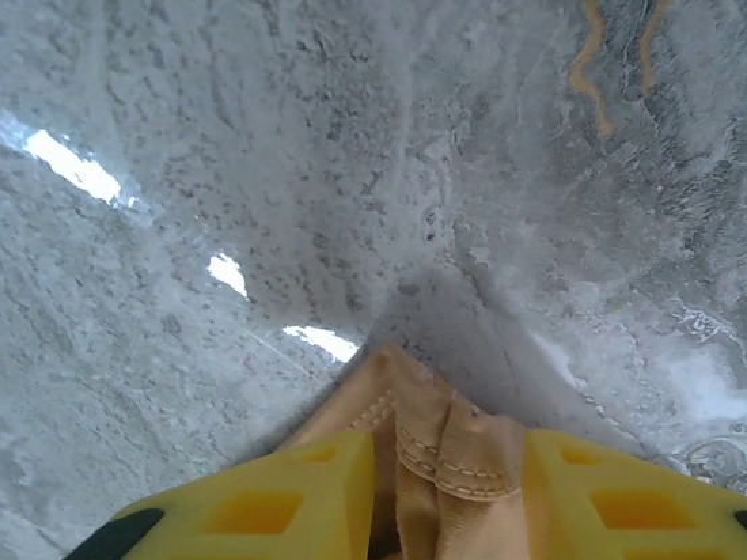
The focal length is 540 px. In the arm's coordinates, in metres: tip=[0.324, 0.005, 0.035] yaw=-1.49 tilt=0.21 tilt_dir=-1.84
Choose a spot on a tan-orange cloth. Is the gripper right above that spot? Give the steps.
Tan-orange cloth: at (450, 526)
Where the gripper would land: (443, 441)
Gap right in the picture ≈ 0.000 m
Gap up in the picture ≈ -0.014 m
Picture right, in the arm's axes = (cos(yaw), sin(yaw)) = (cos(-1.49), sin(-1.49)) = (0.081, -0.997)
Picture up, in the arm's axes = (-sin(yaw), cos(yaw)) = (0.997, 0.081)
Move = gap right × picture right + gap up × picture up = 0.000 × (0.081, -0.997) + (-0.014) × (0.997, 0.081) = (-0.014, -0.001) m
Target = tip + move = (0.324, 0.005) + (-0.014, -0.001) = (0.310, 0.004) m
Distance to move = √((-0.014)² + (-0.001)²) = 0.014 m
Lined up (within 0.02 m)? 0.014 < 0.02, so yes
